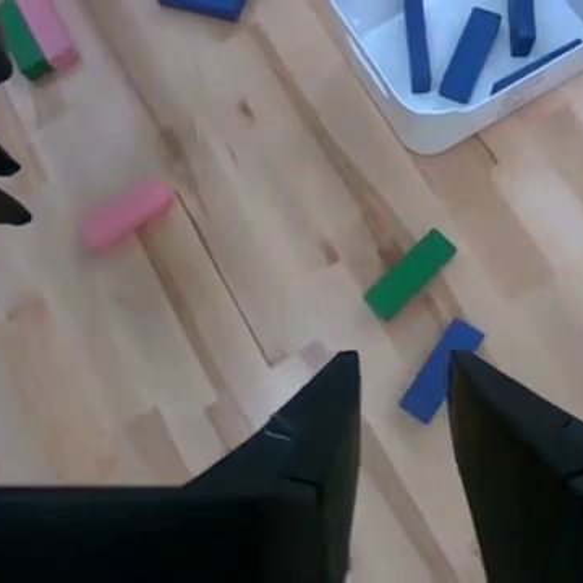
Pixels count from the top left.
- i want the blue block at x=426, y=404 where the white bin at x=434, y=122 is. how far left/right, up/down and forward/back in camera terms?
Options: right by 0.4 cm, up by 19.1 cm, back by 1.0 cm | right by 0.4 cm, down by 19.1 cm, back by 1.0 cm
- right by 0.4 cm, up by 19.1 cm, back by 1.0 cm
- left or right: which way must the green block at x=434, y=250 shift to be centred horizontally in the frame?
Options: left | right
- left
- Up or down in the image: which way must the white bin at x=434, y=122 move to reach the green block at x=434, y=250?
Options: down | up
- down
- Would the gripper's fingertips be past the green block at x=434, y=250 after a 10 cm push forward?
Options: No | Yes
- No
